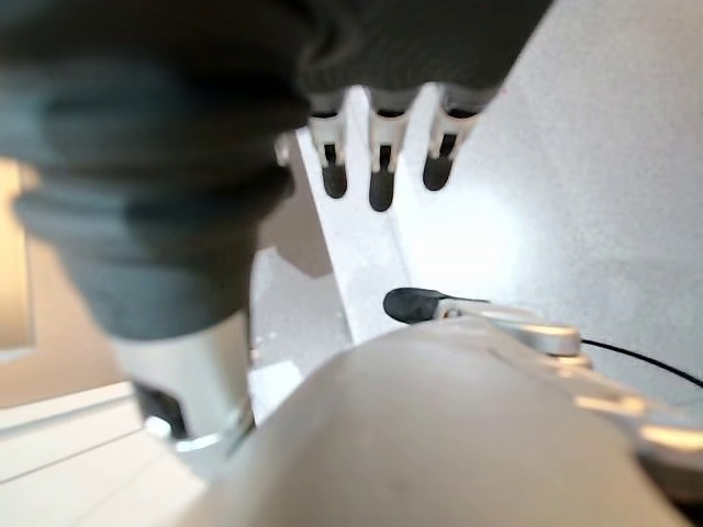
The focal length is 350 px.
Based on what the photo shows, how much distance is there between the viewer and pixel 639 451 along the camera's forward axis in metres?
0.110

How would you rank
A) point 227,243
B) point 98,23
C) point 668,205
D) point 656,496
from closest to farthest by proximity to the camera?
point 98,23
point 227,243
point 656,496
point 668,205

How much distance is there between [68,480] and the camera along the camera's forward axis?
1.233ft

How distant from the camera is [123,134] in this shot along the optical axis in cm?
4.7

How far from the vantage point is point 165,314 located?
0.209ft

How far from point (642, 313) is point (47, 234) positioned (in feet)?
2.289

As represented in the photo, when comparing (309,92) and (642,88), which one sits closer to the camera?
(309,92)

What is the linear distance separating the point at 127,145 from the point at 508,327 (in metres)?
0.265

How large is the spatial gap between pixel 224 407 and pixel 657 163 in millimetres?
719

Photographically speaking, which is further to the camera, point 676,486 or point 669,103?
point 669,103

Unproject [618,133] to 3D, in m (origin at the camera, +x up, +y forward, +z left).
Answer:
(0.233, 0.548, -0.450)

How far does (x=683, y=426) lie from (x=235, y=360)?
0.542 feet

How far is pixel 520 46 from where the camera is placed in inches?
3.17

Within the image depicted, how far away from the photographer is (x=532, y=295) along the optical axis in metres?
0.575

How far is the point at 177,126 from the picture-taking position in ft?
0.158

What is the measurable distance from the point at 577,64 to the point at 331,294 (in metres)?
0.576

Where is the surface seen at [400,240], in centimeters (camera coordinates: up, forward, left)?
(7.4, 65.5, -12.4)

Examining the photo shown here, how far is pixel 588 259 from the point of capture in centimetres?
55.3

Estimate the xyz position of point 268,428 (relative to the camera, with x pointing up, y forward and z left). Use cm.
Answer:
(-4.2, 9.7, 1.9)

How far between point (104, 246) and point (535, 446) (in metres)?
0.118

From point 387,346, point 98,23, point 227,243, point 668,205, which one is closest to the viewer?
point 98,23

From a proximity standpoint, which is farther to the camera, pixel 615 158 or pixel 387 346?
pixel 615 158

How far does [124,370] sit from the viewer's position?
73 millimetres
